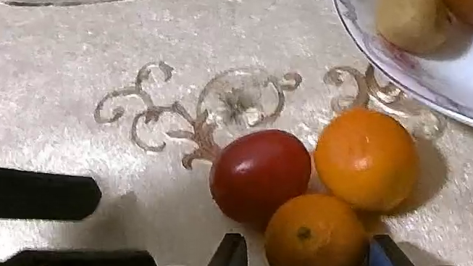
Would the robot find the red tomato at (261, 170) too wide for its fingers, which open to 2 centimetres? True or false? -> true
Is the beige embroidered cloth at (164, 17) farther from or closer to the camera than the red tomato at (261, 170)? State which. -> farther
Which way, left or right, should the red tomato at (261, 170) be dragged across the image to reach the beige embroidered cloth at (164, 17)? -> left
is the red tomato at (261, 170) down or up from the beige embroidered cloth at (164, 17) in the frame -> down
